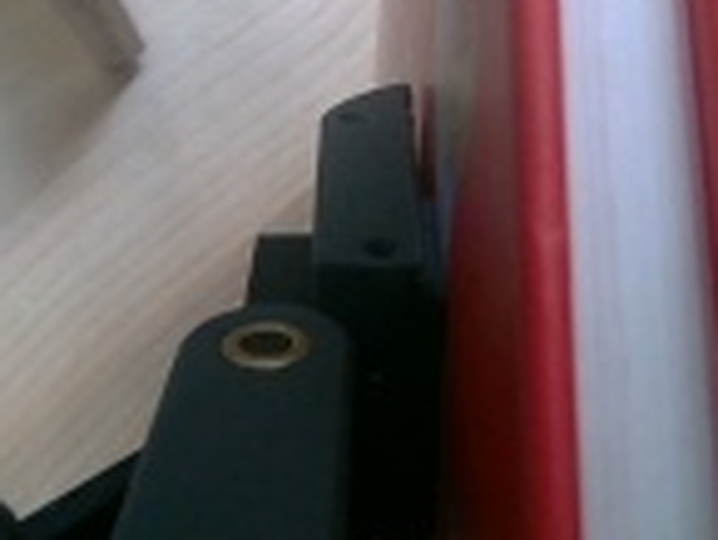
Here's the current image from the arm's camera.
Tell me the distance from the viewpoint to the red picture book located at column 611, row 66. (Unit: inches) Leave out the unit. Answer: 2.5
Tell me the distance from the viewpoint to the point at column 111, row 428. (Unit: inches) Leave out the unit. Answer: 12.4
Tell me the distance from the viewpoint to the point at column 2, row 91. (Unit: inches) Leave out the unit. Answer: 12.6
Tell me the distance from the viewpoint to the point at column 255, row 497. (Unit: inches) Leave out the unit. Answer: 2.5
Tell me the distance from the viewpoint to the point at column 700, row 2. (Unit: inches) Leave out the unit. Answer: 2.6
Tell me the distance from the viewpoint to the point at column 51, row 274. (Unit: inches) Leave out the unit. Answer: 12.5
